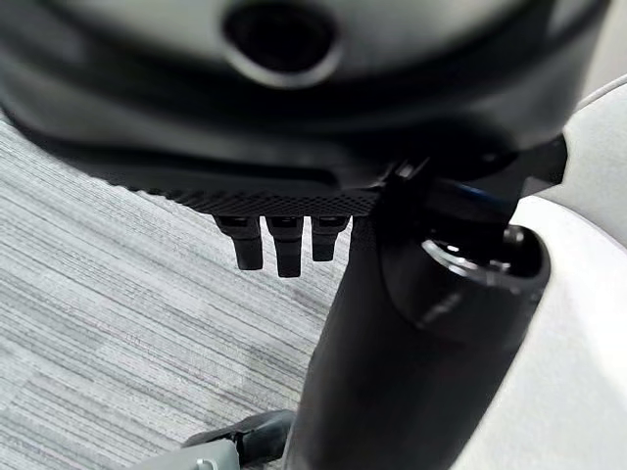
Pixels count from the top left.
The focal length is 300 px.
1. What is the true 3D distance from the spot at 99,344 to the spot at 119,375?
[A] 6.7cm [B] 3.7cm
A
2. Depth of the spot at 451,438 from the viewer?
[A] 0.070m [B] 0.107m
A
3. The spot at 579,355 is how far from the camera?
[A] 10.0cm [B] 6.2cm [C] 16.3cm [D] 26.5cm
C
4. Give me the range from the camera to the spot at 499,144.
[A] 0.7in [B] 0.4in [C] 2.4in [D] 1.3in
C
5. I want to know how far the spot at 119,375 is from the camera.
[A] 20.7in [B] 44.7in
A
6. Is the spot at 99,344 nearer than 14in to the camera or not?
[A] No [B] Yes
A
